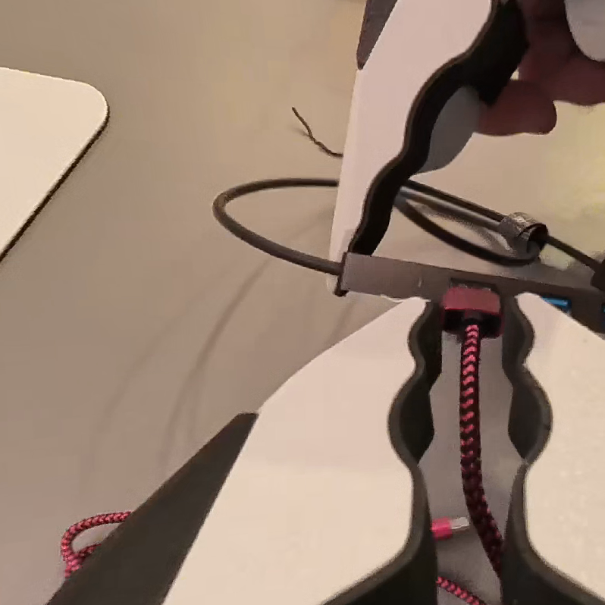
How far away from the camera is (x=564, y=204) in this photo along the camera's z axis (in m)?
0.287

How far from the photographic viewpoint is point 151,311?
0.302 m

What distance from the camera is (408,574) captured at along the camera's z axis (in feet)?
0.220

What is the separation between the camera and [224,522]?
0.259 ft

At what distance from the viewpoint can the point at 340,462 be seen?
84 mm

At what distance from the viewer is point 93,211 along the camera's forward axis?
0.346 m

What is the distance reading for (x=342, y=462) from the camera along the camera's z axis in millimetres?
84

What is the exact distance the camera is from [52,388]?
0.950 feet

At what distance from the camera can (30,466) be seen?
27.0 cm
